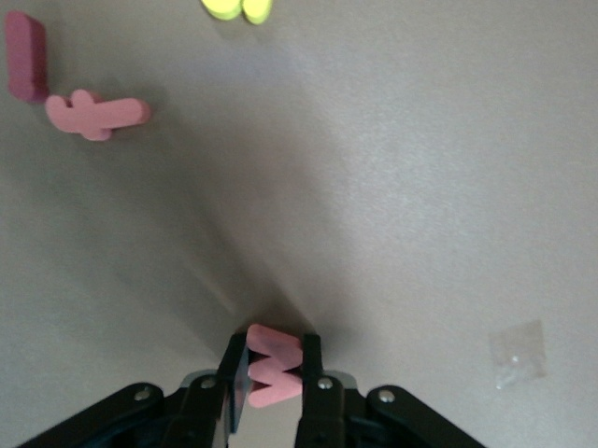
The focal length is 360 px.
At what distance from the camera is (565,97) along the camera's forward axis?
14.2 centimetres

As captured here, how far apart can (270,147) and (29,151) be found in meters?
0.095

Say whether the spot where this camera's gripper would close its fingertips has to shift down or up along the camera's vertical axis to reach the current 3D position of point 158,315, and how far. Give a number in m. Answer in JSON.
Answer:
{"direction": "up", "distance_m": 0.021}

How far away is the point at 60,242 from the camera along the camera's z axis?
0.486 ft

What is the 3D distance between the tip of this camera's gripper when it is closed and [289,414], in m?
0.029

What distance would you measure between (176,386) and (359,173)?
0.411ft

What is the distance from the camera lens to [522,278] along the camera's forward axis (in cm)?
15.8

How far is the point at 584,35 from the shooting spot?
13.8cm

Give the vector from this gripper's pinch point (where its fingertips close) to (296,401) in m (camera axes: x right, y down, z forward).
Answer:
(0.009, 0.022, 0.002)

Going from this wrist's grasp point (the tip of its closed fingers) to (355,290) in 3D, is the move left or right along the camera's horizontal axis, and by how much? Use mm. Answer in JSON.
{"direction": "right", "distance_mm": 34}

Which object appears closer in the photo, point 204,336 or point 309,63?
point 309,63

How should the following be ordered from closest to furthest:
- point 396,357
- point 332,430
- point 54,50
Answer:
point 332,430 → point 54,50 → point 396,357

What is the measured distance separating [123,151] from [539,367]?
8.12 inches

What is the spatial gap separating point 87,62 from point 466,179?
155mm

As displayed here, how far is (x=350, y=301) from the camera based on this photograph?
15.7 centimetres

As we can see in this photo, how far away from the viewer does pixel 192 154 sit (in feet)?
0.468

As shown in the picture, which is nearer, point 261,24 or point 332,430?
point 332,430

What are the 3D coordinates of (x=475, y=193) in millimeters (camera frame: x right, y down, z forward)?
(72, -13, 149)

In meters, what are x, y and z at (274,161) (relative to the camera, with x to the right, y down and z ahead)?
(-0.011, -0.025, 0.144)

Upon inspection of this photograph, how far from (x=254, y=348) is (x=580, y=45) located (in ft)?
0.577

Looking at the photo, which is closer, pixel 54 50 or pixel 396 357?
pixel 54 50

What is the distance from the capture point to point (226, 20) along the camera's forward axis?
0.436ft

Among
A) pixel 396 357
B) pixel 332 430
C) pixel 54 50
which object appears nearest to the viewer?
pixel 332 430

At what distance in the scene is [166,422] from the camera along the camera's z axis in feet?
0.348

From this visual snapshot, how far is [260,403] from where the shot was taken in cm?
15.9

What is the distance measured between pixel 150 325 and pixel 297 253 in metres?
0.072

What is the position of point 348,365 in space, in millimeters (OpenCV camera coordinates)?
(22, 64, 163)
